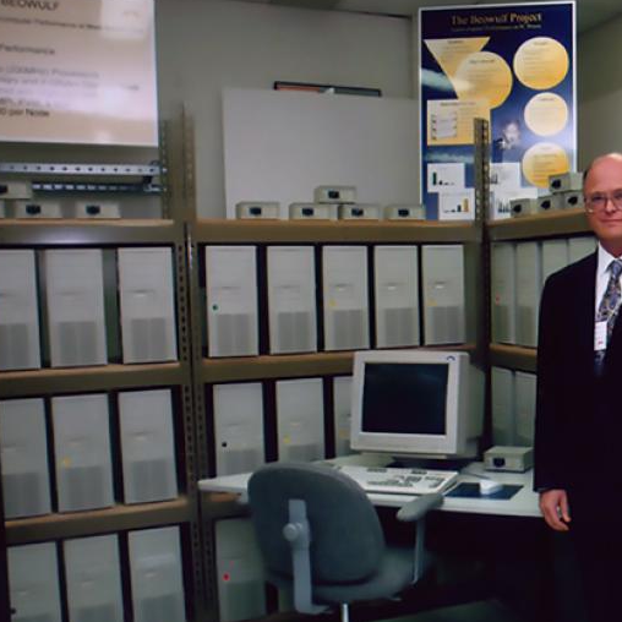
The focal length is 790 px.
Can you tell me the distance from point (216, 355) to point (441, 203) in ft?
6.58

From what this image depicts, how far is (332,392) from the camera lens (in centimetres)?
292

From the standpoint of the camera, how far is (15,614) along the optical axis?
2606 millimetres

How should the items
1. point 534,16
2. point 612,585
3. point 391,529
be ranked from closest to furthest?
point 612,585 → point 391,529 → point 534,16

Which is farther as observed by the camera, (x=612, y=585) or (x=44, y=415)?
(x=44, y=415)

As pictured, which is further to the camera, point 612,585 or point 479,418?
point 479,418

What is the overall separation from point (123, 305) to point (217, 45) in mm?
2295

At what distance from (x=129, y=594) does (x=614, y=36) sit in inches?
167

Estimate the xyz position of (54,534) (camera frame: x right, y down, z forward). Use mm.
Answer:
(-846, 738, 2624)

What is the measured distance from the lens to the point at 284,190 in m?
4.49

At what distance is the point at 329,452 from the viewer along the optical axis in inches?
115

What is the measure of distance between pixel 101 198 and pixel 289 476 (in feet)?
8.51

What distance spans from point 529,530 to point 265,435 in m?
0.99

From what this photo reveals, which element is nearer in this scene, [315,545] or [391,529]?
[315,545]

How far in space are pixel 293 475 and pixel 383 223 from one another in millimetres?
1183

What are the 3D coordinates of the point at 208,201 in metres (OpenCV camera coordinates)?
(-0.57, -0.61, 4.46)

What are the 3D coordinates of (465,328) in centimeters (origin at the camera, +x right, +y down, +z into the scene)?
(61, 7, 309)

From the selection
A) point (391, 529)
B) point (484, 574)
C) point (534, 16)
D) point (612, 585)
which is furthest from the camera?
point (534, 16)

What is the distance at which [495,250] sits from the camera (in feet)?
9.88

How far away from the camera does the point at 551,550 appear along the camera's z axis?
2.65 meters

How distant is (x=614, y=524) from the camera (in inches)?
75.3

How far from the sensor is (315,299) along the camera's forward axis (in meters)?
2.90

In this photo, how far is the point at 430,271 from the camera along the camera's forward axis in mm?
3001
